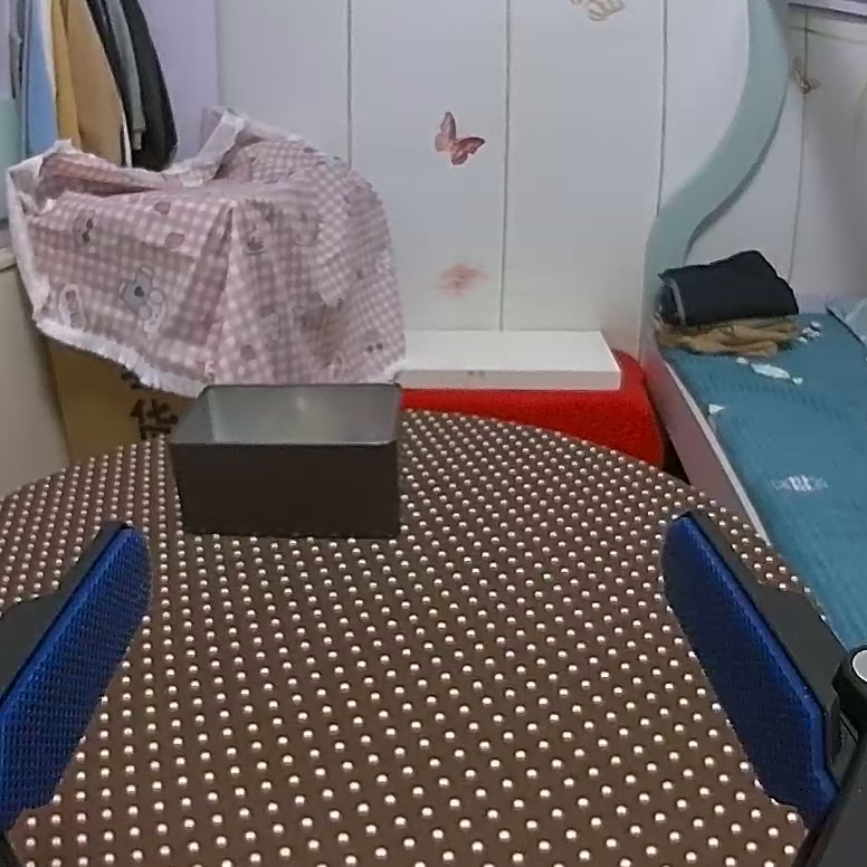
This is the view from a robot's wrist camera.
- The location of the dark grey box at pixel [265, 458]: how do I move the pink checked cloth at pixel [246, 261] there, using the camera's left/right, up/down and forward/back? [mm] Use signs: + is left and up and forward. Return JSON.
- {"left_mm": -162, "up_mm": -203, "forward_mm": -666}
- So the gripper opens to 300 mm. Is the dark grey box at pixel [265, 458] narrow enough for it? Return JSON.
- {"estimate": true}
